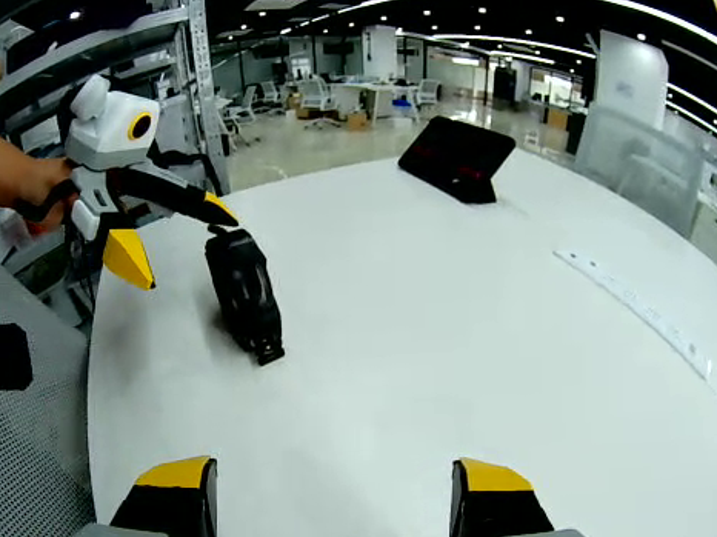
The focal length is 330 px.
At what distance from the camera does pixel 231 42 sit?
4.557 metres

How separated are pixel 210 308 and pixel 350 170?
41.9 centimetres

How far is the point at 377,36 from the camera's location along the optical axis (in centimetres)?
479.7

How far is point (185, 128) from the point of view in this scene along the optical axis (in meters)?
1.184

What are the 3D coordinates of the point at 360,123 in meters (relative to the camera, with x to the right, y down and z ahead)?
(0.057, -1.954, 4.094)

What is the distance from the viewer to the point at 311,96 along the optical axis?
4.443 metres

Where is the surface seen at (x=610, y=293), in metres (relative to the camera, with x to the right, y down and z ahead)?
(0.317, 0.021, 0.320)

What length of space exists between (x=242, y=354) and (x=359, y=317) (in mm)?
109

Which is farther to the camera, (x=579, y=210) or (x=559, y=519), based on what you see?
(x=579, y=210)

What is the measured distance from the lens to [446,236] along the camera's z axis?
0.412 metres

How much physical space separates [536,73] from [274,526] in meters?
6.776

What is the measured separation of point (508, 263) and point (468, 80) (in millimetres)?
6220

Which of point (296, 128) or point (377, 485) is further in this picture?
point (296, 128)

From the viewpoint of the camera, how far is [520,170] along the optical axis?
0.675 metres

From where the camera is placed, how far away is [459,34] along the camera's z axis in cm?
488.0

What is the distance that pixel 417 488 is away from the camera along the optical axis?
0.167 m

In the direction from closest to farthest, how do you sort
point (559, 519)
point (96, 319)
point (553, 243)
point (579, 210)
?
point (559, 519), point (96, 319), point (553, 243), point (579, 210)

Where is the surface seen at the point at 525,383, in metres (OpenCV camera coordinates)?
(0.138, 0.090, 0.228)

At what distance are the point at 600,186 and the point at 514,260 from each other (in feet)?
1.863

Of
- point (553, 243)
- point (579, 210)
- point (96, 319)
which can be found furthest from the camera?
point (579, 210)

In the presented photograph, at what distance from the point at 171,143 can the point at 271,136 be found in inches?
121.49

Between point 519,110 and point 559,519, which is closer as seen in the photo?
point 559,519

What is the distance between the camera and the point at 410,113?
4.483 meters
